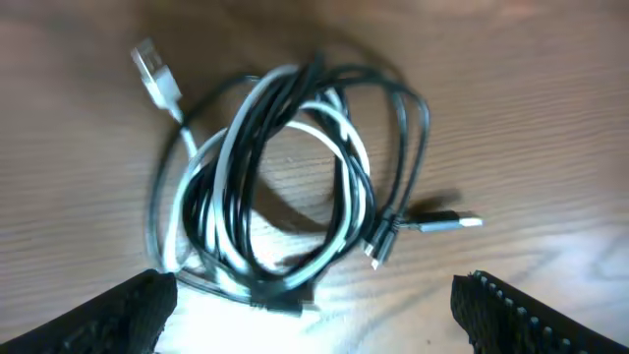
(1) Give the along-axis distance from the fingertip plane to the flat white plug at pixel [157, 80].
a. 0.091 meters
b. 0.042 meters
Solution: a.
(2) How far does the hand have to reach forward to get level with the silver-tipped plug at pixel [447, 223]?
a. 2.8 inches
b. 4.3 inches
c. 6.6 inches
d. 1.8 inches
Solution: b.
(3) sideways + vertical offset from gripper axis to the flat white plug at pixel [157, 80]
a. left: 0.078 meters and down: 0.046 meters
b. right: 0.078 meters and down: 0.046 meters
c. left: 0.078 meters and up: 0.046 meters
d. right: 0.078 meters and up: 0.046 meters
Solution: c.
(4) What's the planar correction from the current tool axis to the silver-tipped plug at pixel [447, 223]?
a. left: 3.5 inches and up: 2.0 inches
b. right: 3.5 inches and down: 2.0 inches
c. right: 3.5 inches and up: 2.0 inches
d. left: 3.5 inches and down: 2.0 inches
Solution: b.
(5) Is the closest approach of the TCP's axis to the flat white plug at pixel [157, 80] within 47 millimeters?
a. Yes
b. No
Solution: b.
